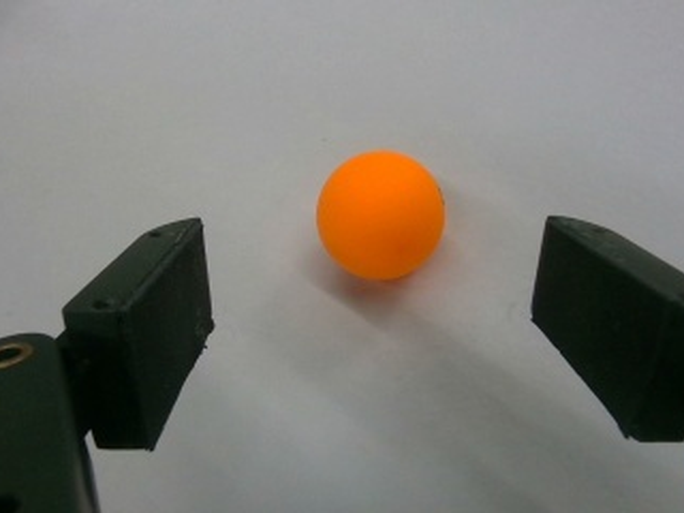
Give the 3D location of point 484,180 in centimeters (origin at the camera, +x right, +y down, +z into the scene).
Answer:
(5.2, -2.8, 16.9)

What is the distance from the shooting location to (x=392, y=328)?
0.146 meters

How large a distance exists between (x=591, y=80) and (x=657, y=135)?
1.41 inches

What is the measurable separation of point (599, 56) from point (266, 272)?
0.529ft

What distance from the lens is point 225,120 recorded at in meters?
0.211

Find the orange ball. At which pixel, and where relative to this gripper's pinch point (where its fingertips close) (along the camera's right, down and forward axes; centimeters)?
(379,214), offset (0.2, -1.8, 2.0)

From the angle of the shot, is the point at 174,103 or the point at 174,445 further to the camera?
the point at 174,103

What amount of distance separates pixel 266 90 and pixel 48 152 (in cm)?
11.1

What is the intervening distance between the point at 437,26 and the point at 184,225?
17.7 cm

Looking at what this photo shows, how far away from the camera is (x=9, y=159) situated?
0.228m

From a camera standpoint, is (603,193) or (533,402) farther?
(603,193)

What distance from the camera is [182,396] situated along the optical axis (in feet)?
0.479

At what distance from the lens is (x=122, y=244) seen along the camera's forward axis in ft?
0.603

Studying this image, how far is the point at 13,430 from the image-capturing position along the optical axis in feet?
0.173

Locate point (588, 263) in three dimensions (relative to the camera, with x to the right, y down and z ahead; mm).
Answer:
(45, 1, 85)

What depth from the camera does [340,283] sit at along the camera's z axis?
0.158 meters

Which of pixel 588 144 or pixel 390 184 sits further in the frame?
pixel 588 144

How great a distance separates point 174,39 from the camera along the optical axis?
0.254 meters
